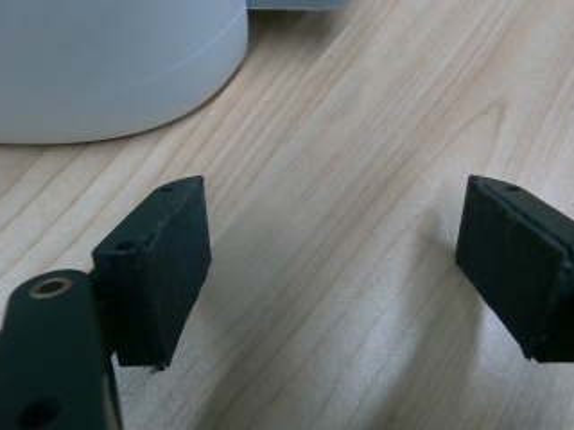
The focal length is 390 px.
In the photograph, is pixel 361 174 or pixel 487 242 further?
pixel 361 174

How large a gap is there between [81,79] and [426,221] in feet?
0.322

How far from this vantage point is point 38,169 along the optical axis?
0.120 meters

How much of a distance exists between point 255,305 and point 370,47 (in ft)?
0.326

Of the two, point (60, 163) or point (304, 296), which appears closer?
point (304, 296)

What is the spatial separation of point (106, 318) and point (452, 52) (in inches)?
5.36

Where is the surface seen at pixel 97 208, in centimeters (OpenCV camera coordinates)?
(-5.4, -0.2, 11.4)

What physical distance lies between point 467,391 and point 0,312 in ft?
0.383

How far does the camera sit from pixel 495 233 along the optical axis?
0.076 metres

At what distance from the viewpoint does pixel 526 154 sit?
0.117 meters

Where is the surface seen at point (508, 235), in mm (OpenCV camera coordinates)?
(42, 4, 72)

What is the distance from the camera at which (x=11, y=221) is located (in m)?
0.113

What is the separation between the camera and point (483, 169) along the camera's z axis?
0.115m

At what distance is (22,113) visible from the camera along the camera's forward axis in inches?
4.24

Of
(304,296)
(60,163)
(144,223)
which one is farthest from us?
(60,163)

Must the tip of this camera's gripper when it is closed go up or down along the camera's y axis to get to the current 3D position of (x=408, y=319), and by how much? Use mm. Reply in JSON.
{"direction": "down", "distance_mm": 31}

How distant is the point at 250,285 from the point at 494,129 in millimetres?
91

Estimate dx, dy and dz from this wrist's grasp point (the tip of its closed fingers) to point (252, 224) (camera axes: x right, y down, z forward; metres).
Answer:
(-0.020, 0.007, 0.003)

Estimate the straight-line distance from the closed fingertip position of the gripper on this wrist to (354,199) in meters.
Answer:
0.010

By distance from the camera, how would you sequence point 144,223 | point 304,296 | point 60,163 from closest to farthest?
point 144,223
point 304,296
point 60,163

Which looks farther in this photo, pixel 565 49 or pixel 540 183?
pixel 565 49

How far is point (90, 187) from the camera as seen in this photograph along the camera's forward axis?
117mm

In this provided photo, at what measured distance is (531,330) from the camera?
6.7 cm

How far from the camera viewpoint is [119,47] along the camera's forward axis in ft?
0.314

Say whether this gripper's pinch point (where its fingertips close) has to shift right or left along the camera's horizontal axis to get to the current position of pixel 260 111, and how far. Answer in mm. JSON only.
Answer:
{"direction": "left", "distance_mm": 19}

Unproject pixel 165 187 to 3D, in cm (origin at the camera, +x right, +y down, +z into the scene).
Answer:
(-2.7, -0.6, 9.0)

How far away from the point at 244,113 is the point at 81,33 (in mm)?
50
